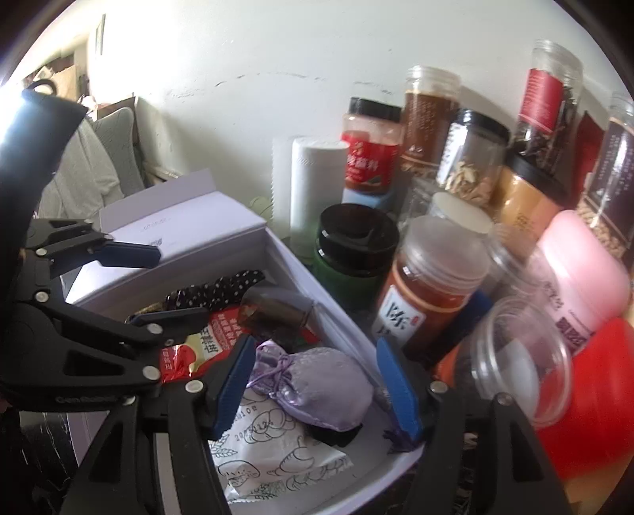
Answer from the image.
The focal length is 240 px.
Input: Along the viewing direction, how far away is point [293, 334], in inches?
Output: It's roughly 6.6 inches from the lens.
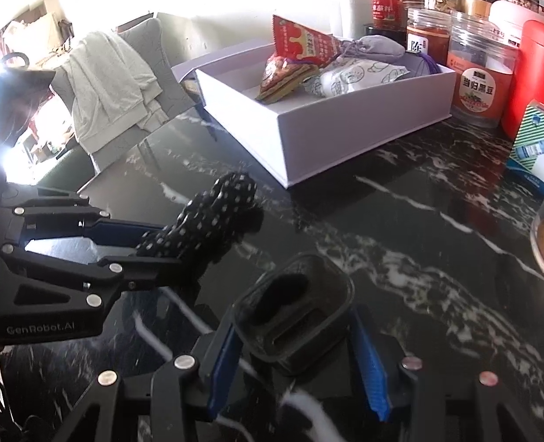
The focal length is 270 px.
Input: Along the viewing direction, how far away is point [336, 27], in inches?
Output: It's roughly 14.4 inches from the lens.
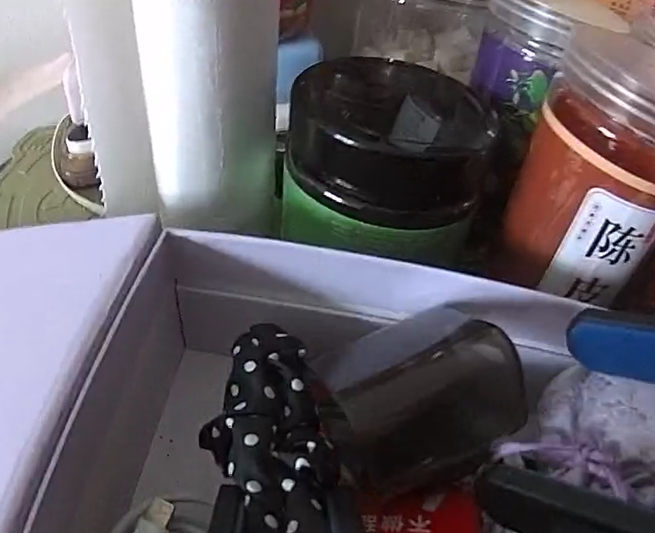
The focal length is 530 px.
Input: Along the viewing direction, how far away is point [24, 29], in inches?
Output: It's roughly 10.8 inches from the lens.
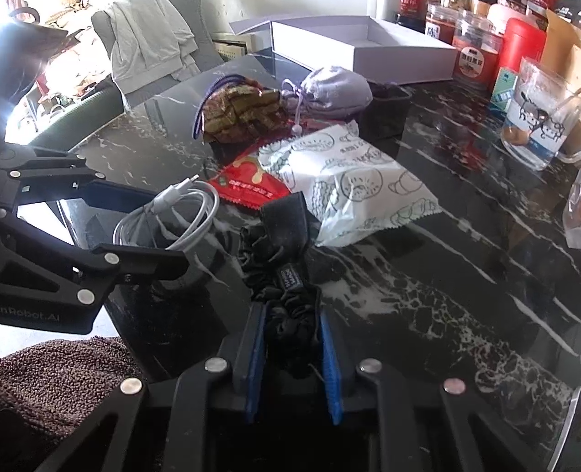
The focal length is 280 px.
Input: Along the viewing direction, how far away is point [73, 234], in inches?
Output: It's roughly 7.9 inches from the lens.
